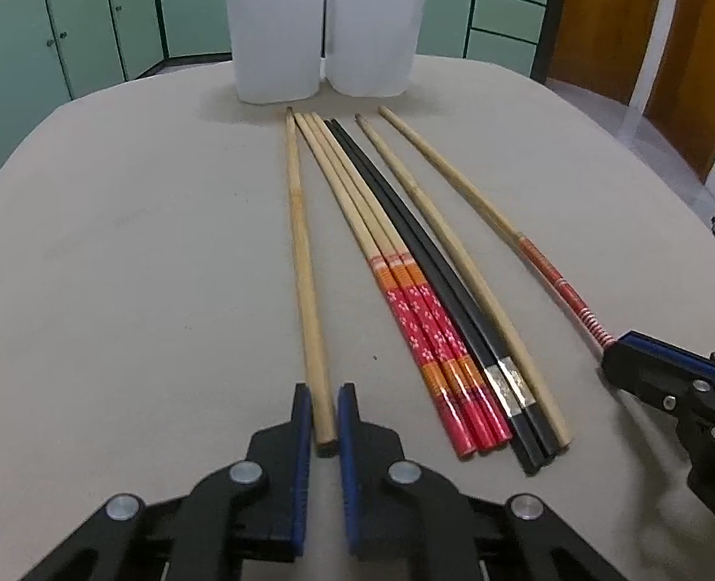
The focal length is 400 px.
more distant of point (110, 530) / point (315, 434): point (315, 434)
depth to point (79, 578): 4.1 centimeters
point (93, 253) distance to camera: 16.4 centimeters
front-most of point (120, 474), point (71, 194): point (120, 474)
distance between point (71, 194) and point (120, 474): 18.5 centimeters
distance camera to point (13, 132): 91.8 centimeters
